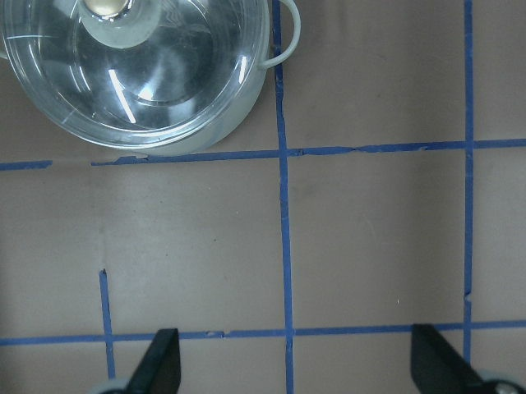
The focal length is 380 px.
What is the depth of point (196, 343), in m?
0.516
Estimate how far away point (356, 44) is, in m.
0.475
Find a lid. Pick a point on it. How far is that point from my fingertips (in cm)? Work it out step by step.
Where the fingertips would meet: at (293, 337), depth ~ 16.0 cm
Lid: at (130, 74), depth ~ 43.6 cm
Ahead = object depth - fingertip depth = 43.6 - 16.0 = 27.6 cm
Right of the fingertips ~ -16.9 cm
Down from the fingertips ~ -19.8 cm
Total distance = sqrt(ahead**2 + right**2 + down**2) = sqrt(27.6**2 + (-16.9)**2 + (-19.8)**2) = 37.9 cm
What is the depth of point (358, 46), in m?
0.475
